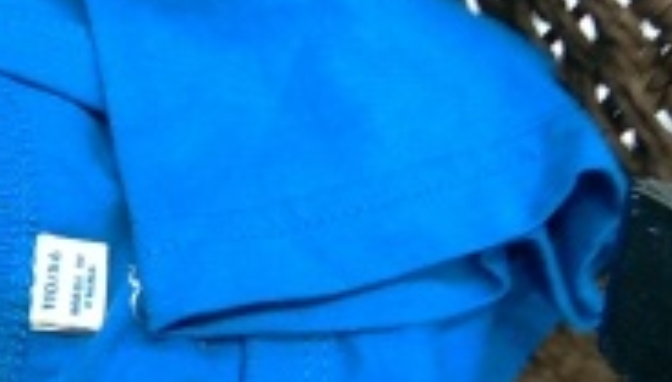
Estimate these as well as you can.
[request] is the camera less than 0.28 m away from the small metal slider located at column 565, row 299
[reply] I can't find the small metal slider in this picture.
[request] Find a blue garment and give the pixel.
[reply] column 306, row 137
